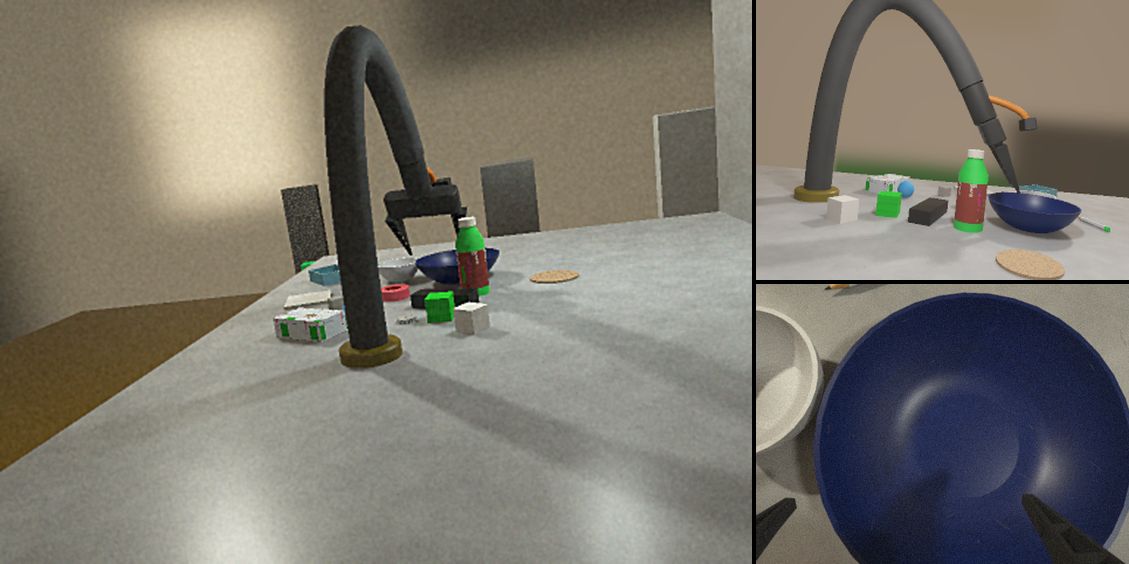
Q1. Is point (x=938, y=290) more in the foreground than point (x=1034, y=335)?
A1. No.

Q2. How far does the camera sit from point (x=787, y=362)?
A2. 18.7 cm.

Q3. the camera and point (x=911, y=339) more than 8 cm apart?
A3. Yes.

Q4. What's the camera depth reading for the bowl at (x=970, y=446)?
A4. 17.9 cm.

Q5. Let me know the depth of point (x=857, y=512).
A5. 14.0 cm.

Q6. Judging from the image, how far is the bowl at (x=970, y=446) from point (x=857, y=512)?
A6. 8.4 cm.

